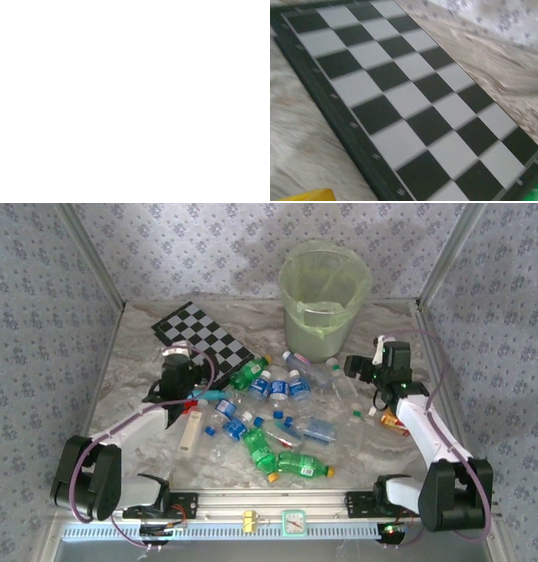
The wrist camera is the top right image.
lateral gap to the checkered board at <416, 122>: left by 2.1 cm
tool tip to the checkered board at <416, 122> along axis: 12.9 cm
